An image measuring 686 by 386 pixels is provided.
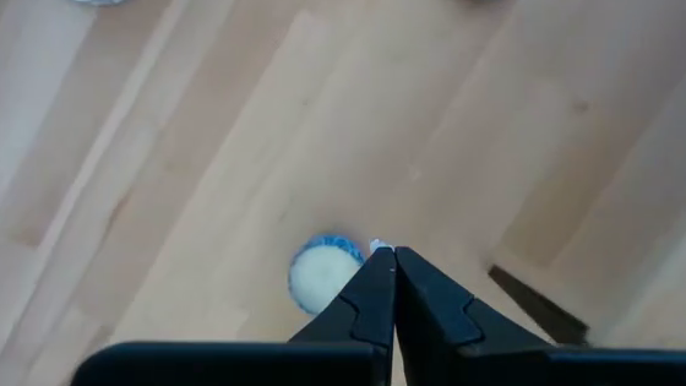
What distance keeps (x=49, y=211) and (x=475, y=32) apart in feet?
1.268

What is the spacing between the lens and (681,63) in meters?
0.297

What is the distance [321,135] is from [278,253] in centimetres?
10.4

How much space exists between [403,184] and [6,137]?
0.339 metres

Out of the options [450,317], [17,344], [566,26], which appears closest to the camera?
[450,317]

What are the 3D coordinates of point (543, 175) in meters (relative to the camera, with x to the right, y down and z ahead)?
(0.161, -0.014, 0.313)

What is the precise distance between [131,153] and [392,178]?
219mm

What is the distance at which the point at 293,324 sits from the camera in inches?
13.37

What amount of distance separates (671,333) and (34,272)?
547 mm

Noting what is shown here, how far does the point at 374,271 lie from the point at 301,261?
0.719 ft

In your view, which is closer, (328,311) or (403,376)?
(328,311)

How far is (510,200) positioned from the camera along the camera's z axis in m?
0.316

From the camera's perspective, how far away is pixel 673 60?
297mm

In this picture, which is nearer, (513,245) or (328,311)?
(328,311)

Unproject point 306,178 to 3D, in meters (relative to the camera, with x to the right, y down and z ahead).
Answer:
(-0.030, -0.012, 0.327)

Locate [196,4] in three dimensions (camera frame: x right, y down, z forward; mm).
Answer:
(-118, -152, 320)

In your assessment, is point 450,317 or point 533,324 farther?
point 533,324

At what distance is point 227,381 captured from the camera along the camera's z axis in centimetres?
3.6

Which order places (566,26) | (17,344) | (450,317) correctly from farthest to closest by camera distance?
1. (17,344)
2. (566,26)
3. (450,317)

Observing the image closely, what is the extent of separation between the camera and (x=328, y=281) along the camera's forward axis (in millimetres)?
301

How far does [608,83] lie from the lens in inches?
11.90

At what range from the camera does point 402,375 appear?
0.338 metres

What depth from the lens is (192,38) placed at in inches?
12.72
